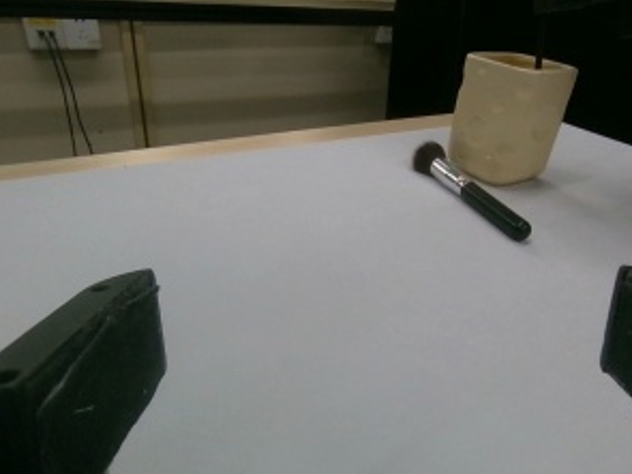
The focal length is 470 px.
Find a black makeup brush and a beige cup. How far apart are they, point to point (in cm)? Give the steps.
Black makeup brush: at (431, 164), depth ~ 45.3 cm
Beige cup: at (515, 95), depth ~ 40.2 cm
Difference across the image ~ 8.0 cm
Depth difference = 45.3 - 40.2 = 5.1 cm
Distance = sqrt(difference across the image**2 + depth difference**2) = sqrt(8.0**2 + 5.1**2) = 9.5 cm
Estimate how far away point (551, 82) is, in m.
0.40
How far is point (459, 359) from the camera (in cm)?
24.6
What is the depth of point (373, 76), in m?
1.89
